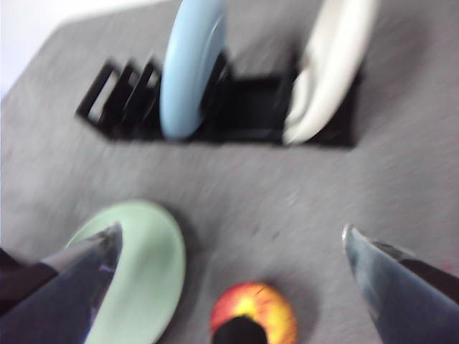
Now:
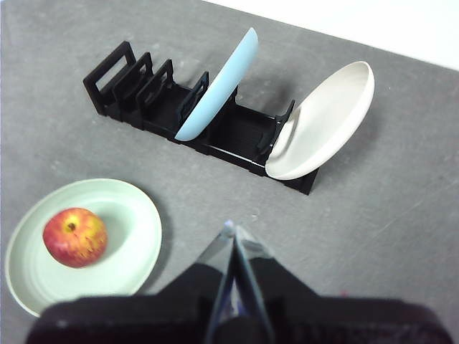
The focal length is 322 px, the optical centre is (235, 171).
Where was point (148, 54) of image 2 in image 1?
[131, 62]
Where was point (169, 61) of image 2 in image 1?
[152, 60]
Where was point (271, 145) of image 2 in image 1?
[285, 105]
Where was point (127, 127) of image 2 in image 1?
[136, 146]
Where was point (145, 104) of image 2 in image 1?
[143, 115]
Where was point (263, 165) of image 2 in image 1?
[284, 133]
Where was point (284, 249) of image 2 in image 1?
[339, 228]
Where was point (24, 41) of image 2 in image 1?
[39, 102]
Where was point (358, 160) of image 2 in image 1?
[411, 83]
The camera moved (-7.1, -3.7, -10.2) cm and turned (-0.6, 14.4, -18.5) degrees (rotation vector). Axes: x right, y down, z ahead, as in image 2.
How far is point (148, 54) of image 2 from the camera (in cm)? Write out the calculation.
Same point in image 1: (131, 62)
Lens distortion: small
Corrected for the turn = (131, 62) rotated by (0.6, -14.4, 18.5) degrees = (80, 2)
Shift in x = 80 − 148 = -68 px
Pixels from centre = 80 − 235 = -155 px
Depth = (focal length × move right − pixels from centre × move ahead) ÷ shift = (322 × (-7.1) − (-155) × (-10.2)) ÷ (-68) = (-2286.2 − 1581) ÷ (-68) = -3867.2 ÷ (-68) = 56.9 cm
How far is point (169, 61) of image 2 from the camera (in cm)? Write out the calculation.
Same point in image 1: (152, 60)
Lens distortion: small
Corrected for the turn = (152, 60) rotated by (0.6, -14.4, 18.5) degrees = (105, 10)
Shift in x = 105 − 169 = -64 px
Pixels from centre = 105 − 235 = -130 px
Depth = (focal length × move right − pixels from centre × move ahead) ÷ shift = (322 × (-7.1) − (-130) × (-10.2)) ÷ (-64) = (-2286.2 − 1326) ÷ (-64) = -3612.2 ÷ (-64) = 56.4 cm
